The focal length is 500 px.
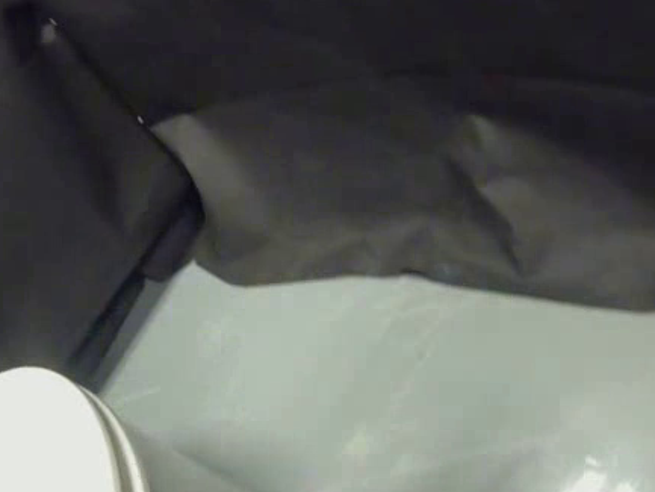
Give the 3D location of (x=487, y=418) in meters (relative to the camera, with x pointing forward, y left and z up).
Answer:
(0.550, -0.207, -0.220)

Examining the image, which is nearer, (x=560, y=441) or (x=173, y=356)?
(x=560, y=441)

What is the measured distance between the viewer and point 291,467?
1.928 ft

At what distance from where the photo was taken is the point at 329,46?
552mm

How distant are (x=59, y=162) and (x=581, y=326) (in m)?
0.769

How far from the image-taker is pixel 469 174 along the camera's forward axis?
1.993ft

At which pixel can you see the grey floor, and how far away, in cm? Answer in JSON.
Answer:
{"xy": [421, 412], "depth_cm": 58.6}

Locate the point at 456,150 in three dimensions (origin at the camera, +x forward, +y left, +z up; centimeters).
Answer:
(59.5, -16.5, 13.7)

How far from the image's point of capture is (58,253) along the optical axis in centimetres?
68.2

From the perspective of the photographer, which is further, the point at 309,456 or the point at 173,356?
the point at 173,356

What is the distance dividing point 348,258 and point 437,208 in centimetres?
18.7

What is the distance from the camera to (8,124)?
1.892ft

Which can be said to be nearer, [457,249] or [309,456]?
[309,456]

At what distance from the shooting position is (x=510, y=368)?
1.917 feet

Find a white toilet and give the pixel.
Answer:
(37, 453)

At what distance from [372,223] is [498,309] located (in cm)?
22.9

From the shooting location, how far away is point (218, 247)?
933 mm

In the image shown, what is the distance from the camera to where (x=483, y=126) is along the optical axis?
1.827 feet

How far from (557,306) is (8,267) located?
77.9 centimetres
